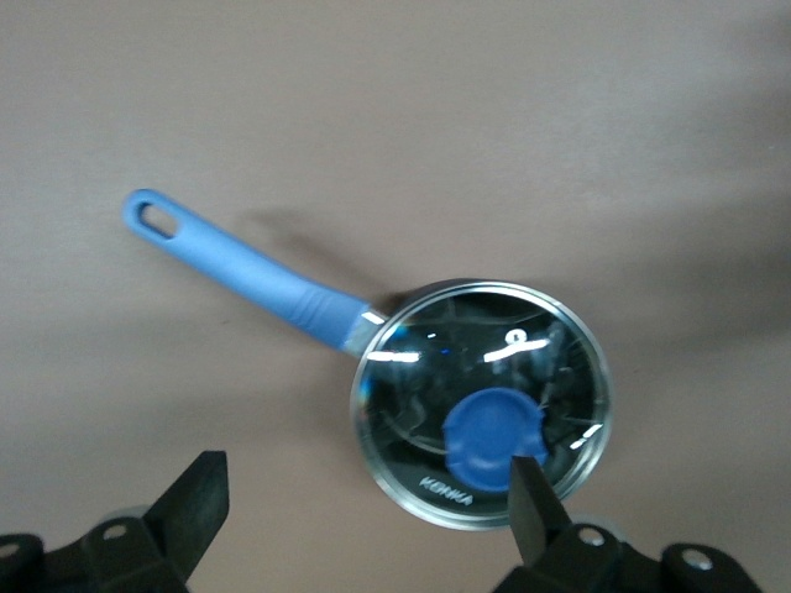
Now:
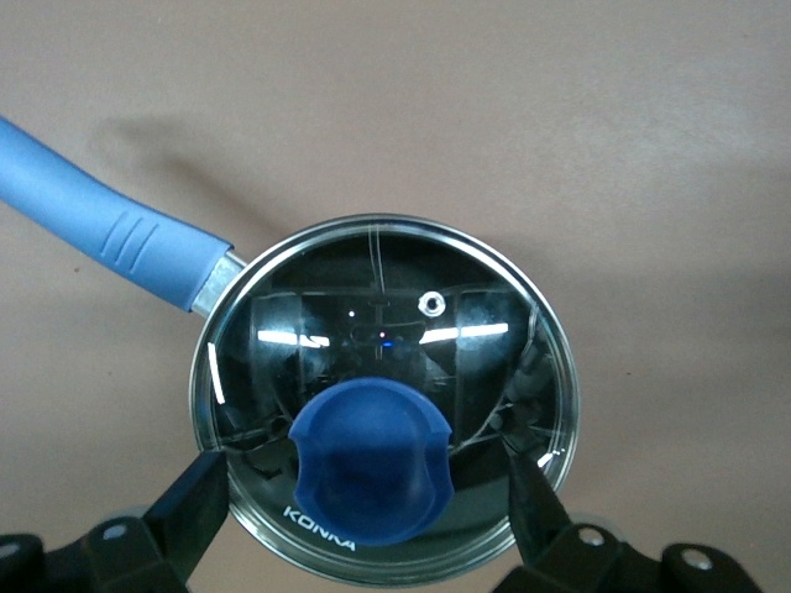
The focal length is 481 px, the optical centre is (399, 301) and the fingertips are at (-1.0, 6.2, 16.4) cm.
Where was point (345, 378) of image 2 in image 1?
[469, 388]
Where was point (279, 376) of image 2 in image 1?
[413, 390]
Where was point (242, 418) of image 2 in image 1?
[387, 420]
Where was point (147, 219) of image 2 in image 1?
[319, 292]
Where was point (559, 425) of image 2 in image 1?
[596, 413]
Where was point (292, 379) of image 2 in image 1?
[422, 392]
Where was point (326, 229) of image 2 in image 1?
[442, 291]
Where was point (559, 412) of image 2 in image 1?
[600, 401]
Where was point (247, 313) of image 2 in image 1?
[390, 351]
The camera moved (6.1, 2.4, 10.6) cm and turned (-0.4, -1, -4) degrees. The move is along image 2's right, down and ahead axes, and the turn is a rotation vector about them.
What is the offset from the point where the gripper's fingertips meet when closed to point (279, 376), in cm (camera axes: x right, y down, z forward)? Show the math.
Same point in image 1: (413, 390)
Lens distortion: small
Corrected for the turn = (413, 390) rotated by (0.4, 1, 4) degrees = (415, 388)
Shift in x = 415 - 279 = 136 px
Pixels from centre = 415 - 399 = 16 px
Depth = (focal length * move right - pixels from centre * move ahead) / shift = (481 * 6.1 - 16 * 10.6) / 136 = (2934.1 - 169.6) / 136 = 2764.5 / 136 = 20.3 cm
Right of the camera = (x - centre x) * depth / focal length = (279 - 399) * 20.3 / 481 = -5.1 cm
Down from the camera = (y - centre y) * depth / focal length = (376 - 301) * 20.3 / 481 = 3.2 cm
From the fingertips = (right, down, depth) - fingertips = (-5.1, 3.2, 20.3) - (-1.0, 6.2, 16.4) = (-4.1, -3.0, 3.9) cm
If I closed now, would that point be between the fingertips? no
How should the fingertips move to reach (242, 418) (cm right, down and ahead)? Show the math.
Same point in image 1: (387, 420)
Lens distortion: small
Corrected for the turn = (387, 420) rotated by (0.4, 1, 4) degrees = (387, 416)
Shift in x = 387 - 242 = 145 px
Pixels from centre = 387 - 399 = -12 px
Depth = (focal length * move right - pixels from centre * move ahead) / shift = (481 * 6.1 - (-12) * 10.6) / 145 = (2934.1 - (-127.2)) / 145 = 3061.3 / 145 = 21.1 cm
Right of the camera = (x - centre x) * depth / focal length = (242 - 399) * 21.1 / 481 = -6.9 cm
Down from the camera = (y - centre y) * depth / focal length = (418 - 301) * 21.1 / 481 = 5.1 cm
From the fingertips = (right, down, depth) - fingertips = (-6.9, 5.1, 21.1) - (-1.0, 6.2, 16.4) = (-5.9, -1.1, 4.7) cm
If I closed now, would that point be between the fingertips? no
